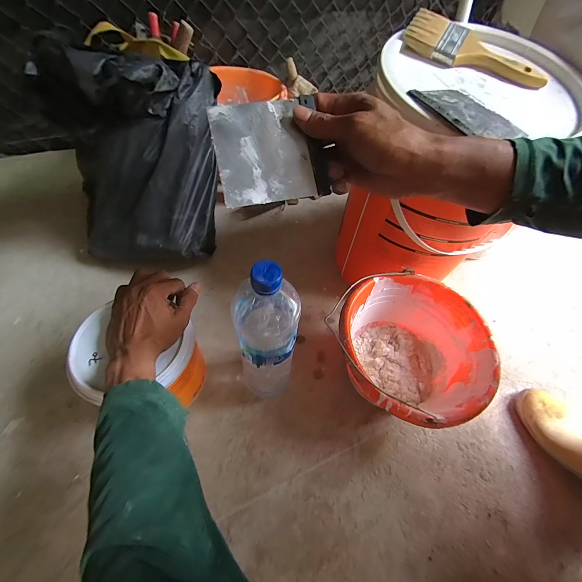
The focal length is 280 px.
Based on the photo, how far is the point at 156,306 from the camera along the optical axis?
367 millimetres

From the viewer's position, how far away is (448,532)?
436 mm

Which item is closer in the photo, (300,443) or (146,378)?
(146,378)

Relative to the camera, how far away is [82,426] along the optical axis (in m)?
0.468

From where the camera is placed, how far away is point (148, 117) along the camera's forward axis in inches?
19.54

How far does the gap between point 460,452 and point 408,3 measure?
1409mm

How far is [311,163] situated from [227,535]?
0.510m

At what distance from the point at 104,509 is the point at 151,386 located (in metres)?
0.115

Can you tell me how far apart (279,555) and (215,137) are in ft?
1.803

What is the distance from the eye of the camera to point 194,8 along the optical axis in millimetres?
808

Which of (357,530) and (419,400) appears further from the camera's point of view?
(419,400)

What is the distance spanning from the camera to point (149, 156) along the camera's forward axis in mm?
518

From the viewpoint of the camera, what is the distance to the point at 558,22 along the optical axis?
43.6 centimetres

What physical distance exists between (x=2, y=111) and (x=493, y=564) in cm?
155.5

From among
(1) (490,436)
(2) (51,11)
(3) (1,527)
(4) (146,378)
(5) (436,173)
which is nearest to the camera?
(5) (436,173)

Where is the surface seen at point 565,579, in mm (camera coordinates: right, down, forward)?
(404, 426, 417)

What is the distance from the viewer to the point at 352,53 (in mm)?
1071

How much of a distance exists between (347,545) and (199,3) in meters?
1.296

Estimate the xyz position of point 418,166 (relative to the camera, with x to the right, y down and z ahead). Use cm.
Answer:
(11.4, -11.2, 25.3)

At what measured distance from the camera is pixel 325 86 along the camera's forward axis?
112.4 centimetres

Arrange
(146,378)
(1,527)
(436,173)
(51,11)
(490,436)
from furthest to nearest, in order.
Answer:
(51,11) > (490,436) > (1,527) > (146,378) > (436,173)

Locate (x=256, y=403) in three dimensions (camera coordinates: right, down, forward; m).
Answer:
(-0.063, 0.206, 0.518)

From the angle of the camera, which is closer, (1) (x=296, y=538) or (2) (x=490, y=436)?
(1) (x=296, y=538)
